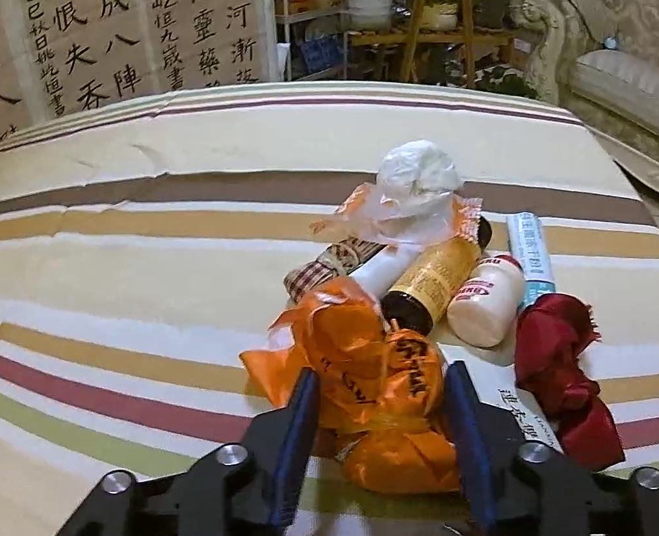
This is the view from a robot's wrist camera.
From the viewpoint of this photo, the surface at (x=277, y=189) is 24 cm away.
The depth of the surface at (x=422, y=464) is 10 cm.
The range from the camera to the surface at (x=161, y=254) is 20 cm.
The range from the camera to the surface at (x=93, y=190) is 26 cm.
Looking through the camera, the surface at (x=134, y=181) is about 26 cm away.
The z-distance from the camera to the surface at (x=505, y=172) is 24 cm.
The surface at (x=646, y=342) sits 14 cm from the camera.
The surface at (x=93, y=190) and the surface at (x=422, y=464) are 28 cm apart.
